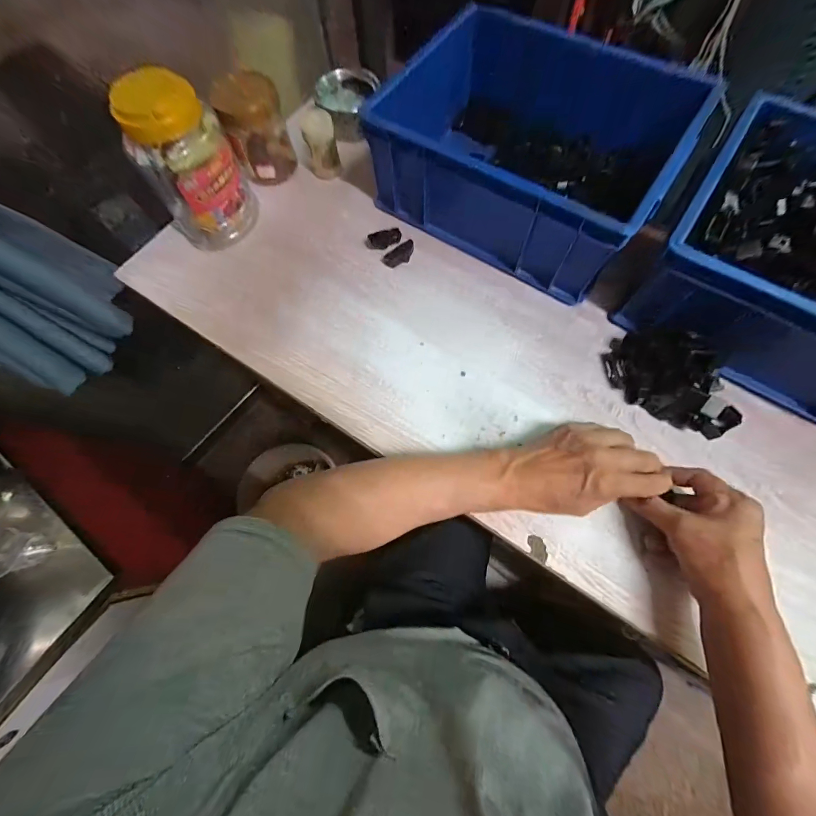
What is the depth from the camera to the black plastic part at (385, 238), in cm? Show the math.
Edges: (365, 245), (401, 233)
Physical size across the view ≈ 5.4 cm
Size in pixels = √((401 - 365)² + (245 - 233)²) = 38 px
Focal length ≈ 350 px
Distance from the camera = focal length × physical size / size in pixels = 350 × 5.4 / 38 = 49.7 cm
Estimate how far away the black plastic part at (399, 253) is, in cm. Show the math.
Edges: (382, 262), (413, 243)
Physical size across the view ≈ 5.2 cm
Size in pixels = √((413 - 382)² + (262 - 243)²) = 36 px
Distance from the camera = focal length × physical size / size in pixels = 350 × 5.2 / 36 = 50.6 cm
